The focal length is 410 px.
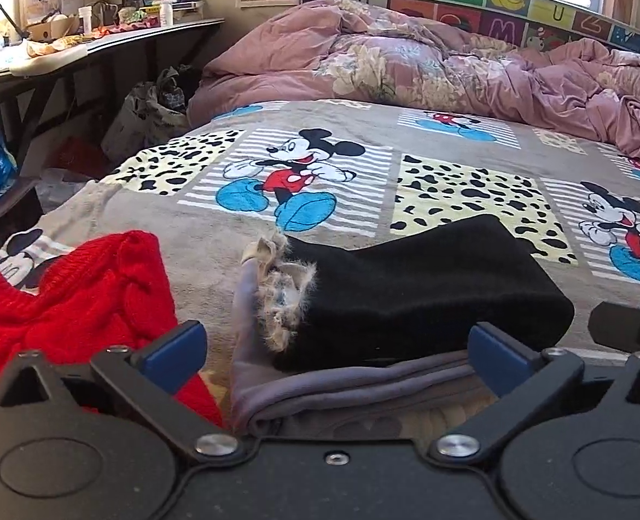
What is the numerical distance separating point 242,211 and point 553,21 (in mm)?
1391

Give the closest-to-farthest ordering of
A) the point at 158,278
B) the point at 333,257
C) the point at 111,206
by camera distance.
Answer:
the point at 158,278 → the point at 333,257 → the point at 111,206

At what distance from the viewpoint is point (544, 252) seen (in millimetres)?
512

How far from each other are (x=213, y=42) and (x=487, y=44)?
1.122 m

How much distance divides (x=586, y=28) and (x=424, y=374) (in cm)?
158.3

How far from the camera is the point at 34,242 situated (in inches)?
18.42

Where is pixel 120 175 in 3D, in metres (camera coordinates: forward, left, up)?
(0.664, 0.362, 0.147)

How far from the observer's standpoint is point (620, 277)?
46.3 centimetres

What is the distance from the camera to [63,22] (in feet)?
3.719

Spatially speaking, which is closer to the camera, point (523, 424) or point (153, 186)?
point (523, 424)

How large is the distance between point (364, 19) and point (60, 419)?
56.03 inches

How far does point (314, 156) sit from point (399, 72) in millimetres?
554

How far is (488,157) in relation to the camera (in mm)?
794

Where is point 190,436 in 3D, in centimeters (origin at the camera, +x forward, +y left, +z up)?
(6.4, 2.3, -3.1)

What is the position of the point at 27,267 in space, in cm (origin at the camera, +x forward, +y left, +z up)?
(42.7, 37.6, -1.6)

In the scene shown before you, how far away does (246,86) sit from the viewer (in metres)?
1.204

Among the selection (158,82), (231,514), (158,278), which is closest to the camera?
(231,514)

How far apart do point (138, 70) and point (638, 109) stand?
2047 millimetres

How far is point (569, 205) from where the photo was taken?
0.639m

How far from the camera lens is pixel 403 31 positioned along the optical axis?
3.865 ft

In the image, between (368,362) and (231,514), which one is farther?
(368,362)

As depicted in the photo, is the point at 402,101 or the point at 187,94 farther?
the point at 187,94

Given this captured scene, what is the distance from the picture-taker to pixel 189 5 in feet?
4.394
